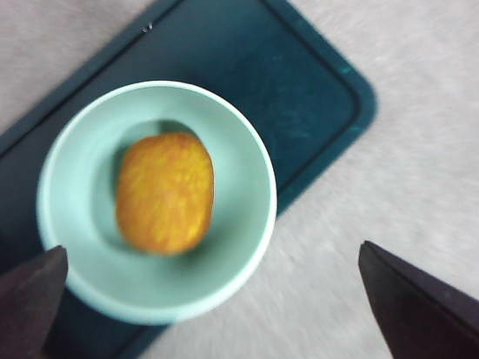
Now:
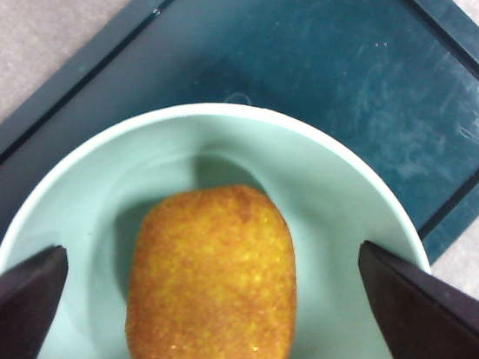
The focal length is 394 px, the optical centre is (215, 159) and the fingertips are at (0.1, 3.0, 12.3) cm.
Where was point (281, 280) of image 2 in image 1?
[201, 180]
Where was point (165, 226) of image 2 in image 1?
[138, 150]
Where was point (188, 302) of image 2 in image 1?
[148, 189]
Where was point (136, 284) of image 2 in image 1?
[120, 183]
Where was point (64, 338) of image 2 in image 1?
[78, 217]
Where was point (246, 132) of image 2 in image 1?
[190, 103]
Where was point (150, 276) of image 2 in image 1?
[128, 177]
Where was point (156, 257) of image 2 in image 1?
[132, 166]
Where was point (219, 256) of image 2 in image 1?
[166, 165]
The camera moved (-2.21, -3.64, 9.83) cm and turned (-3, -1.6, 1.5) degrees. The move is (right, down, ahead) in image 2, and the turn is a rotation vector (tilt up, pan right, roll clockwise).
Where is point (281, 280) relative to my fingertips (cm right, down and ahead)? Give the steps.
In image 1: (201, 180)
Lens distortion: small
With the camera's turn undone = (201, 180) rotated by (3, 1.6, -1.5) degrees = (212, 160)
Shift in y = 160 - 280 = -120 px
Pixels from centre = 160 - 159 = 1 px
Depth = (focal length × move down - pixels from centre × move ahead) / shift = (394 × (-3.64) - 1 × 9.83) / (-120) = (-1434.16 - 9.83) / (-120) = -1443.99 / (-120) = 12.0 cm
Right of the camera = (x - centre x) × depth / focal length = (281 - 215) × 12.0 / 394 = 2.0 cm
Down from the camera = (y - centre y) × depth / focal length = (280 - 159) × 12.0 / 394 = 3.7 cm
Offset = (right, down, depth) - fingertips = (2.0, 3.7, 12.0) - (0.1, 3.0, 12.3) = (1.9, 0.7, -0.3) cm
Would the fingertips close on that exact spot? yes
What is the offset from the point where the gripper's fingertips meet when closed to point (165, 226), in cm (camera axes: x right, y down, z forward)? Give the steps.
In image 1: (138, 150)
Lens distortion: small
With the camera's turn undone = (138, 150) rotated by (3, 1.6, -1.5) degrees = (149, 131)
Shift in y = 131 - 226 = -95 px
Pixels from centre = 131 - 159 = -28 px
Depth = (focal length × move down - pixels from centre × move ahead) / shift = (394 × (-3.64) - (-28) × 9.83) / (-95) = (-1434.16 - (-275.24)) / (-95) = -1158.92 / (-95) = 12.2 cm
Right of the camera = (x - centre x) × depth / focal length = (165 - 215) × 12.2 / 394 = -1.5 cm
Down from the camera = (y - centre y) × depth / focal length = (226 - 159) × 12.2 / 394 = 2.1 cm
Offset = (right, down, depth) - fingertips = (-1.5, 2.1, 12.2) - (0.1, 3.0, 12.3) = (-1.6, -0.9, -0.1) cm
Would the fingertips close on that exact spot? yes
